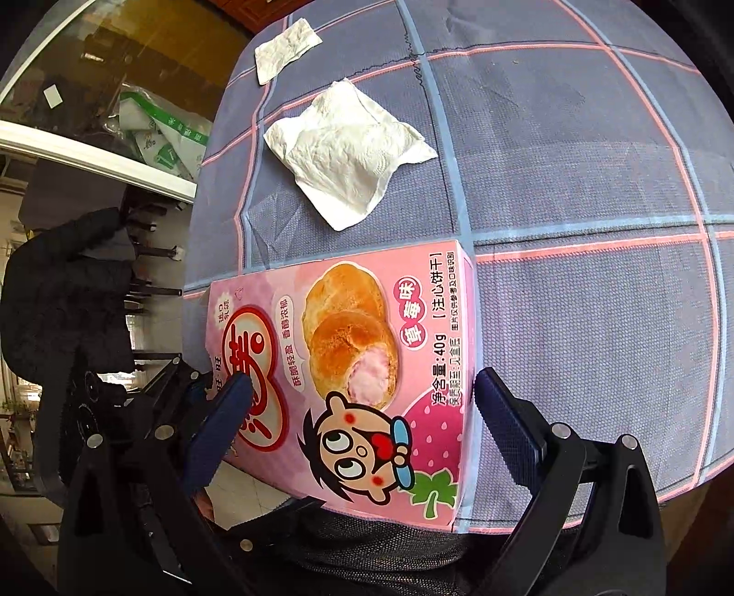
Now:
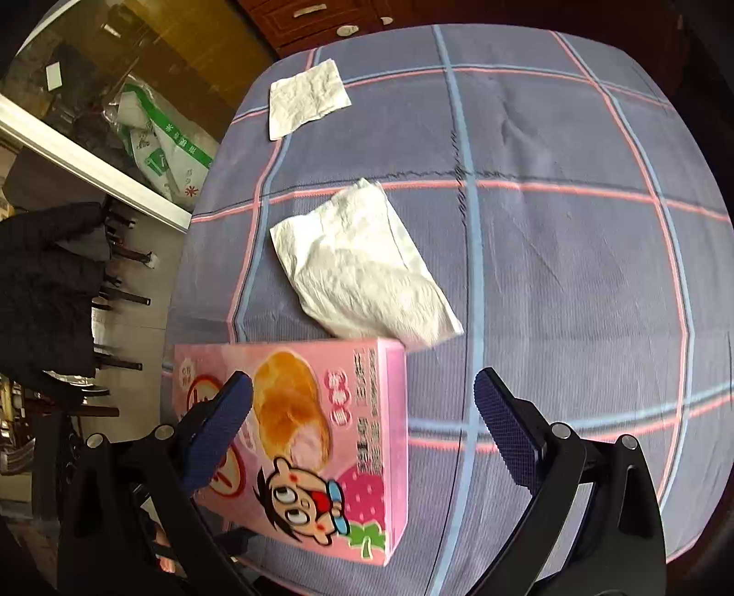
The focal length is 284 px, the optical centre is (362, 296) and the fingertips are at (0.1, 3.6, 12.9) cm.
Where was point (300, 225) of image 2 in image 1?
[287, 124]
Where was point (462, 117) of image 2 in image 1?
[412, 22]
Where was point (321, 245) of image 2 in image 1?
[306, 130]
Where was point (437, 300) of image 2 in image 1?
[403, 127]
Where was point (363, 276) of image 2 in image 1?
[341, 133]
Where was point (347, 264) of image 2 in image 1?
[327, 131]
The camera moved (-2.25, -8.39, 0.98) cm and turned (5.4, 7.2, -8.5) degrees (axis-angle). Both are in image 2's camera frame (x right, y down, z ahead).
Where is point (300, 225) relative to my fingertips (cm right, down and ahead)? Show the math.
Same point in image 1: (287, 124)
Lens distortion: too large to triangulate
Depth ≈ 19.0 cm
Right of the camera ≈ -4.3 cm
Down from the camera ≈ -4.9 cm
Offset = (right, down, depth) − fingertips = (-4.3, -4.9, 19.0) − (0.1, 3.6, 12.9) = (-4.4, -8.5, 6.1) cm
Would the fingertips close on that exact spot? no
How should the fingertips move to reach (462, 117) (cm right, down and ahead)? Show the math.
Same point in image 1: (412, 22)
Lens distortion: too large to triangulate
Depth ≈ 18.7 cm
Right of the camera ≈ 8.1 cm
Down from the camera ≈ -14.6 cm
Offset = (right, down, depth) − fingertips = (8.1, -14.6, 18.7) − (0.1, 3.6, 12.9) = (8.0, -18.2, 5.8) cm
Would the fingertips close on that exact spot? no
